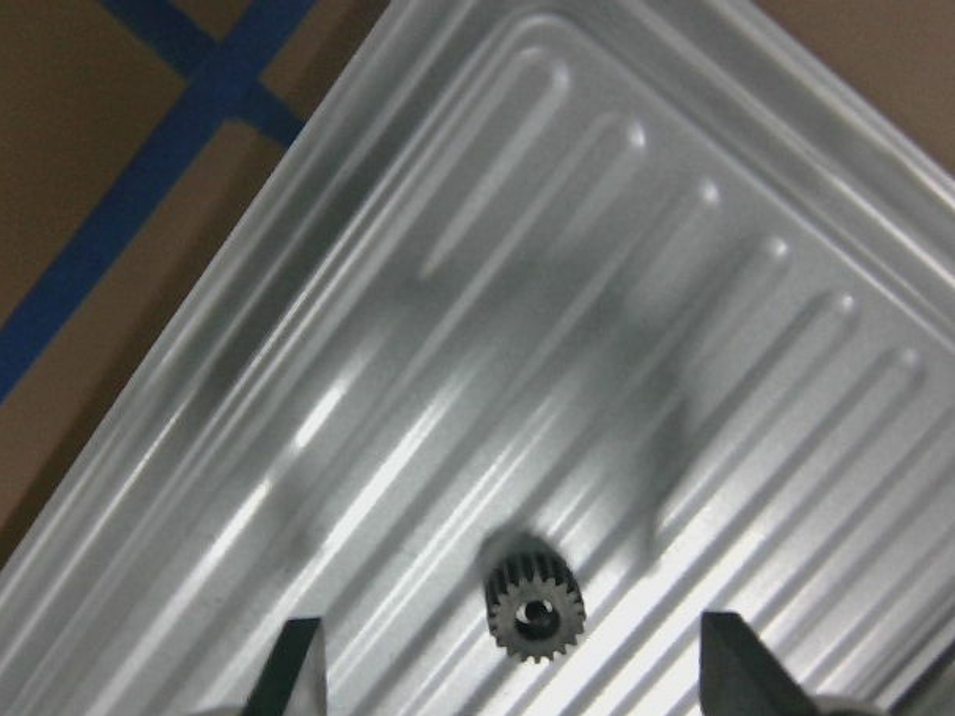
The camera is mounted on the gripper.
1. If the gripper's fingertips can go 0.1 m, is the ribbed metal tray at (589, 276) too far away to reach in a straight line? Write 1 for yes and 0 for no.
0
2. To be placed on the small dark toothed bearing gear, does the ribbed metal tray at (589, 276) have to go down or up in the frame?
Down
